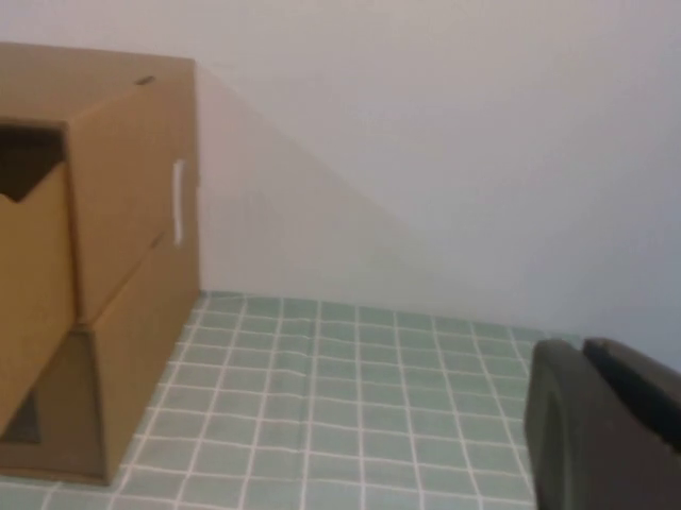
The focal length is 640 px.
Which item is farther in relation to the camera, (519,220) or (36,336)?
(519,220)

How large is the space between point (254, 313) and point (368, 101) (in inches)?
11.26

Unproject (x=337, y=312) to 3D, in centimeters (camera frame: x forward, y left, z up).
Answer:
(80.3, -0.7, -6.4)

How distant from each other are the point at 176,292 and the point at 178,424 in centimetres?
15.4

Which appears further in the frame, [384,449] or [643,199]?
[643,199]

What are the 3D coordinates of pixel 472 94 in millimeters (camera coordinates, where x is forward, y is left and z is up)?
(688, -150, 180)

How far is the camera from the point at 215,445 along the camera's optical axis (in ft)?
1.837

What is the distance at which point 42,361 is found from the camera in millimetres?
398

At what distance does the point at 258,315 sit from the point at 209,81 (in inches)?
10.90

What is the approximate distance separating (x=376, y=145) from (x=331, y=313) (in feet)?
0.713

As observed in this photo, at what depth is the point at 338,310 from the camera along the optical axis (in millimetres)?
809

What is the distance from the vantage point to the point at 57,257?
1.330ft

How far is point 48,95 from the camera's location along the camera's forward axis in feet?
1.509

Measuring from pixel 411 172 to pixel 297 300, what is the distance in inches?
8.78

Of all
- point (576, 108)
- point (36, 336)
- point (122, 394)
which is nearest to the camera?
point (36, 336)

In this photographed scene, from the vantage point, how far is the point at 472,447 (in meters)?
0.585

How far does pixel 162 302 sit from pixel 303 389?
16.4 centimetres

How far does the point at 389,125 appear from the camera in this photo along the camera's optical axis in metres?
0.709

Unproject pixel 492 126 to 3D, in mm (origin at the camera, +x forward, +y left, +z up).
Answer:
(701, -174, 148)

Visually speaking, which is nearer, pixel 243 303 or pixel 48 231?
pixel 48 231

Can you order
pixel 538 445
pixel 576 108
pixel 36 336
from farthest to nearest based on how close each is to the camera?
1. pixel 576 108
2. pixel 36 336
3. pixel 538 445

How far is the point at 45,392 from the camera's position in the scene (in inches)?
18.65

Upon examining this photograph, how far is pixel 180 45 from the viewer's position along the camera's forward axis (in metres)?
0.689
